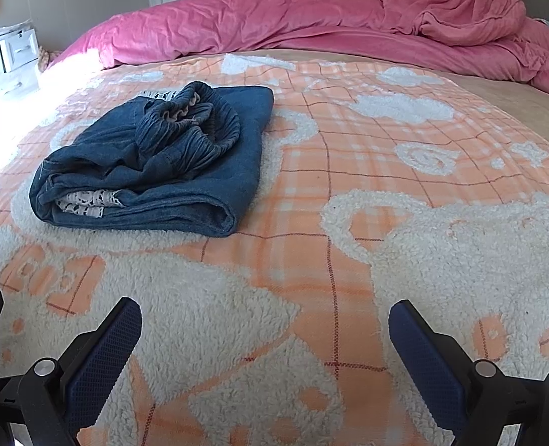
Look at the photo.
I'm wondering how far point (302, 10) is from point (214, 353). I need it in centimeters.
about 86.3 cm

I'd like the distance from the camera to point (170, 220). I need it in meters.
about 0.195 m

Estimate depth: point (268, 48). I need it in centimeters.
about 75.1 cm

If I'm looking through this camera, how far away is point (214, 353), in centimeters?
about 13.1 cm

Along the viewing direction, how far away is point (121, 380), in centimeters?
about 11.9 cm

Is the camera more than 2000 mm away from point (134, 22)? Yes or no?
no

